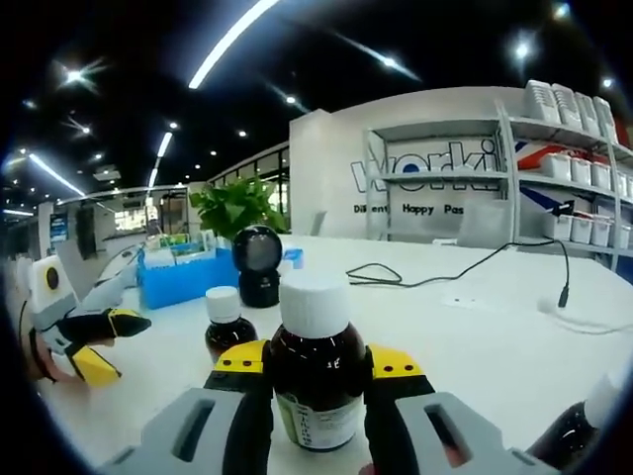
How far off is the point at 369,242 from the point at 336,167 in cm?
235.6

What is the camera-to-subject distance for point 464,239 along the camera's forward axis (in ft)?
4.437

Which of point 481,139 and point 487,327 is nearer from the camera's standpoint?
point 487,327

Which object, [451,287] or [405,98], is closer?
[451,287]

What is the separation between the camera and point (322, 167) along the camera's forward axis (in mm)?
2921

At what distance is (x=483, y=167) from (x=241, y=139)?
4.617 meters

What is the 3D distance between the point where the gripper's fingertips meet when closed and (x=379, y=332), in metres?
0.148

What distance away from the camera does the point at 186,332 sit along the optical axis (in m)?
0.238

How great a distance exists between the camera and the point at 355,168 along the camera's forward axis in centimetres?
281.6

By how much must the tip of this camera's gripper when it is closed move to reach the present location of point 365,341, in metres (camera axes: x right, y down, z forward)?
(0.038, 0.063, 0.105)

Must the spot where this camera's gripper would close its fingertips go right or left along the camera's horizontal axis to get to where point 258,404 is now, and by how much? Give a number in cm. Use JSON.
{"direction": "left", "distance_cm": 3.4}

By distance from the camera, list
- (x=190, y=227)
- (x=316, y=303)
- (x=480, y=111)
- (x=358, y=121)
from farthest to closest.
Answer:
(x=190, y=227), (x=358, y=121), (x=480, y=111), (x=316, y=303)

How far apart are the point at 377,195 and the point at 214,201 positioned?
2.318m

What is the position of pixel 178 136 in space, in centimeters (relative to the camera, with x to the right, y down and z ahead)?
(-308.6, -228.5, 317.4)

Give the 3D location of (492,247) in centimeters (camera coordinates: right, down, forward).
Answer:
(121.9, 2.5, 117.5)

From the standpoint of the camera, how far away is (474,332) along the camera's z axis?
0.683 ft

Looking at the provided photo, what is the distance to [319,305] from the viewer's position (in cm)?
7.7

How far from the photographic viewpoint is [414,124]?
1723mm

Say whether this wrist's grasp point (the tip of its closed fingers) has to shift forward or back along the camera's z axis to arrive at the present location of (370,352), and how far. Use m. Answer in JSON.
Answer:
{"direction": "back", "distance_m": 0.038}

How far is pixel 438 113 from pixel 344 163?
154.1 centimetres

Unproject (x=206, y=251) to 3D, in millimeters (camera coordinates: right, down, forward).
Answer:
(-273, 17, 427)

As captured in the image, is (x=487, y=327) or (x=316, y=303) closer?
(x=316, y=303)

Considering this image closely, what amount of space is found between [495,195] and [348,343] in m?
2.544

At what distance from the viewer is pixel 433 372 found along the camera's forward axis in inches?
6.30

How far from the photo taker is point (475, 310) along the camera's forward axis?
0.857ft

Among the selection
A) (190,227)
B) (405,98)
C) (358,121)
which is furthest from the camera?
(190,227)

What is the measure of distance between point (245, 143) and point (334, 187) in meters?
2.956
